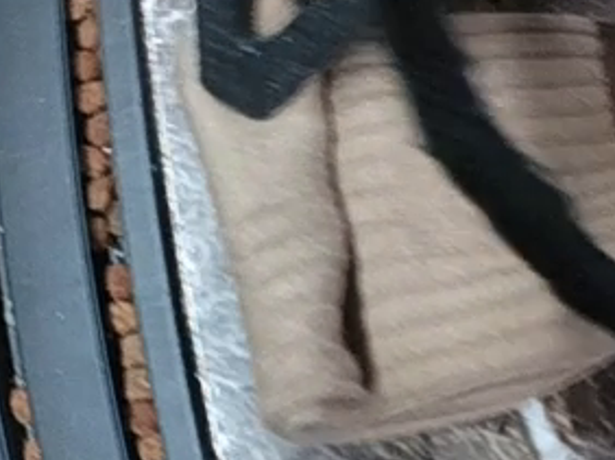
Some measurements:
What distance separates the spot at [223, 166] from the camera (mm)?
146 mm

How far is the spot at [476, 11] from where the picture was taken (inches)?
6.3 in

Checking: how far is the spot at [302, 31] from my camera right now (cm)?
13.0 cm

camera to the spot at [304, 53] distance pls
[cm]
13.2 cm

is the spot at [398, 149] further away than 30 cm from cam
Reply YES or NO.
NO

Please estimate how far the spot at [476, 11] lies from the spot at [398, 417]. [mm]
90 mm

